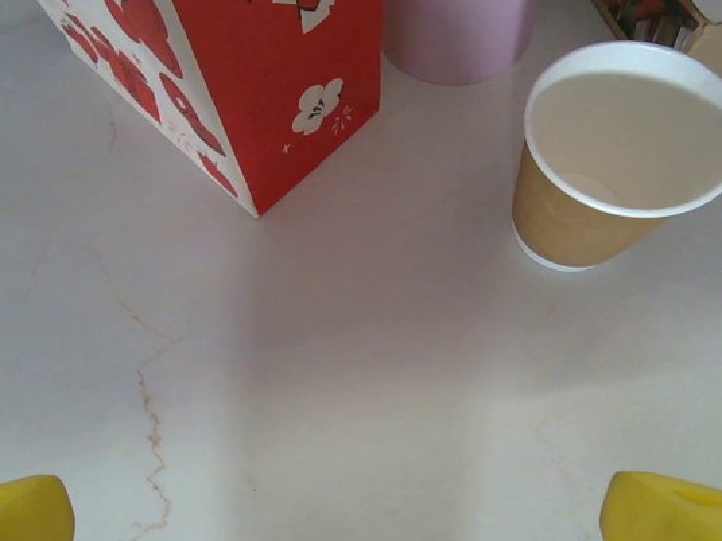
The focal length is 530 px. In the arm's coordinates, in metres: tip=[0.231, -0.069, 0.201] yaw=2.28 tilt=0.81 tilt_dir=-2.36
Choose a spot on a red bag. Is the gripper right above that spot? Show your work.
Red bag: pixel (255, 76)
Where the gripper would land: (364, 503)
Error right in the image ≈ -0.039 m
Error up in the image ≈ 0.177 m
Image right, in the arm's axes = (cos(yaw), sin(yaw)) = (cos(2.28), sin(2.28)) = (-0.651, 0.759)
Image up, in the arm's axes = (-sin(yaw), cos(yaw)) = (-0.759, -0.651)
Move = error right * image right + error up * image up = -0.039 * (-0.651, 0.759) + 0.177 * (-0.759, -0.651) = (-0.109, -0.145) m
Goal = tip + move = (0.231, -0.069) + (-0.109, -0.145) = (0.122, -0.214) m
Distance to move = sqrt((-0.109)^2 + (-0.145)^2) = 0.181 m
Lined up (within 0.02 m)? 0.181 >= 0.02, so no
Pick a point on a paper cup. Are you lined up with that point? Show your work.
Paper cup: pixel (636, 131)
Where the gripper would land: (364, 503)
Error right in the image ≈ 0.140 m
Error up in the image ≈ 0.170 m
Image right, in the arm's axes = (cos(yaw), sin(yaw)) = (cos(2.28), sin(2.28)) = (-0.651, 0.759)
Image up, in the arm's axes = (-sin(yaw), cos(yaw)) = (-0.759, -0.651)
Move = error right * image right + error up * image up = 0.140 * (-0.651, 0.759) + 0.170 * (-0.759, -0.651) = (-0.220, -0.004) m
Goal = tip + move = (0.231, -0.069) + (-0.220, -0.004) = (0.011, -0.073) m
Distance to move = sqrt((-0.220)^2 + (-0.004)^2) = 0.220 m
Lined up (within 0.02 m)? 0.220 >= 0.02, so no
